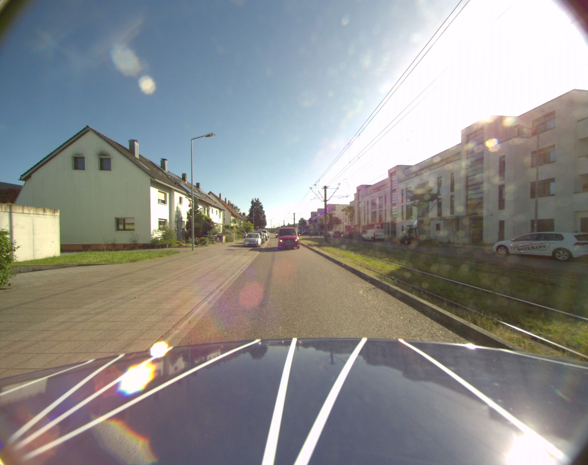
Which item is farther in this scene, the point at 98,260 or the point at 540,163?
the point at 540,163

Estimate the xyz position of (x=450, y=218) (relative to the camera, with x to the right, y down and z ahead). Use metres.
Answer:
(16.63, -1.77, 22.12)

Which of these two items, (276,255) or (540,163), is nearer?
(276,255)

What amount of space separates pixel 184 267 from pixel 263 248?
1127cm

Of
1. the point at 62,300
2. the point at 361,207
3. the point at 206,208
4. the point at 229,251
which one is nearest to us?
the point at 62,300

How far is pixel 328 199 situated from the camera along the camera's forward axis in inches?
1059

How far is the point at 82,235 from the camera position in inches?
726

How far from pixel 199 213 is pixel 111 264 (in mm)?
15999

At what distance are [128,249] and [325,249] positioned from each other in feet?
58.6

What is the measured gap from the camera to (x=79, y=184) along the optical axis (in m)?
18.3

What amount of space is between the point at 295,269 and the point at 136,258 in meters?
8.62

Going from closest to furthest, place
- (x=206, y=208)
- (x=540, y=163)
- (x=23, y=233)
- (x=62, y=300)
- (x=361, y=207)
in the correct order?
(x=62, y=300) → (x=23, y=233) → (x=540, y=163) → (x=206, y=208) → (x=361, y=207)

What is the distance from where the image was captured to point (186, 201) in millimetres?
25478

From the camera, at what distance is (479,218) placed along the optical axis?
79.2ft

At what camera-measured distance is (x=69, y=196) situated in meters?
18.2

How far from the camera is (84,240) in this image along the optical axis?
60.6 feet

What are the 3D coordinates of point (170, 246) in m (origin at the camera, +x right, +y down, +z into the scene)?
(-11.80, 1.08, 19.51)

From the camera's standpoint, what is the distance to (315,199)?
26.7 metres

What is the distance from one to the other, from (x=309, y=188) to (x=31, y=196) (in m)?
26.5

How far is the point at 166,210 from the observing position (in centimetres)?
2166

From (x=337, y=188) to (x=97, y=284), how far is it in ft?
77.2

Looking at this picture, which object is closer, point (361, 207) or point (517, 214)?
point (517, 214)

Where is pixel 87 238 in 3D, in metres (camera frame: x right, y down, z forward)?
(-18.59, 0.35, 18.47)
